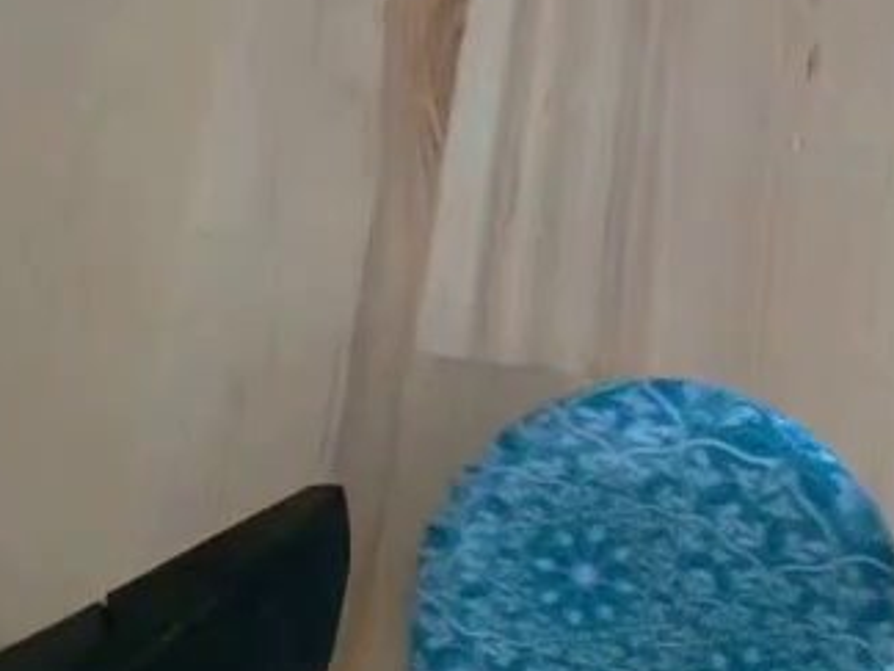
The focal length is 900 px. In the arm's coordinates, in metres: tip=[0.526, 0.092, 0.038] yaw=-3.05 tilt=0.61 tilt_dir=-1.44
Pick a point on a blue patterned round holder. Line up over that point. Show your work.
Blue patterned round holder: at (660, 614)
Spot straight below the gripper: (648, 520)
Gap right in the image: about 0.001 m
Gap up in the image: about -0.011 m
Image right, in the arm's axes = (cos(yaw), sin(yaw)) = (cos(-3.05), sin(-3.05)) = (-0.996, -0.091)
Image up, in the arm's axes = (-sin(yaw), cos(yaw)) = (0.091, -0.996)
Move = gap right * image right + gap up * image up = 0.001 * (-0.996, -0.091) + (-0.011) * (0.091, -0.996) = (-0.002, 0.011) m
Target = tip + move = (0.526, 0.092) + (-0.002, 0.011) = (0.524, 0.103) m
Distance to move = sqrt((-0.002)^2 + 0.011^2) = 0.011 m
Lined up to begin with (within 0.02 m)? 0.011 < 0.02, so yes
